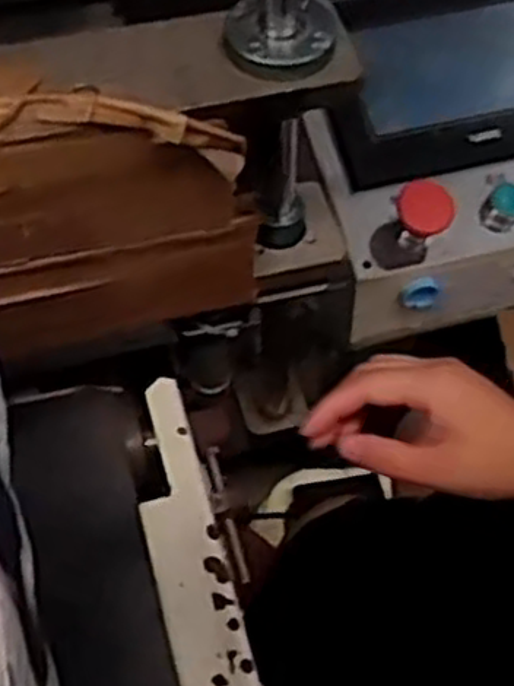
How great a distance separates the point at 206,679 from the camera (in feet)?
1.527

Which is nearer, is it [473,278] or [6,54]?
[6,54]

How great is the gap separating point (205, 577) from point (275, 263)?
190 mm

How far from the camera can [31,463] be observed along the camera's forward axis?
0.532 m

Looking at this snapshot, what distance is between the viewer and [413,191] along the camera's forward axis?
668mm

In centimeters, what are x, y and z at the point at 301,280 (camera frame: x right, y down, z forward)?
(2.7, -3.6, 59.0)

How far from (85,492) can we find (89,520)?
1.8 cm

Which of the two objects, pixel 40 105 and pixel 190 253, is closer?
pixel 40 105

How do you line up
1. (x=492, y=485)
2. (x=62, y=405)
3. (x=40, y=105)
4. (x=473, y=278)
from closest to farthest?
1. (x=40, y=105)
2. (x=492, y=485)
3. (x=62, y=405)
4. (x=473, y=278)

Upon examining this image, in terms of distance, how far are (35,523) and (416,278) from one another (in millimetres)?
322

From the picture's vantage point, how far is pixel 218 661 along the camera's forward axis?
18.52 inches

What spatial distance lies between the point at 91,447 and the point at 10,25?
1.031 feet

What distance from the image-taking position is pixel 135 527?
51.3 cm

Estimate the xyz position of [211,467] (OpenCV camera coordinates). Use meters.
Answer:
(-0.026, 0.072, 0.570)

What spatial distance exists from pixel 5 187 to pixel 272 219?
16.9 centimetres

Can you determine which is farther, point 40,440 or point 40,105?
point 40,440

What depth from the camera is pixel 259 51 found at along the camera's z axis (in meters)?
0.473

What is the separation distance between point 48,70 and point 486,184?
0.355m

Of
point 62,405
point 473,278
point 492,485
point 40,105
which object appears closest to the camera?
point 40,105

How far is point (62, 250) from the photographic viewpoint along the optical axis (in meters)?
0.510

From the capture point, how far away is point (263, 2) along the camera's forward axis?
48.0cm

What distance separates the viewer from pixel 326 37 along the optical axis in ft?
1.578

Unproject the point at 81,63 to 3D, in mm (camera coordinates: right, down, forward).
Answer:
(-81, -129, 475)
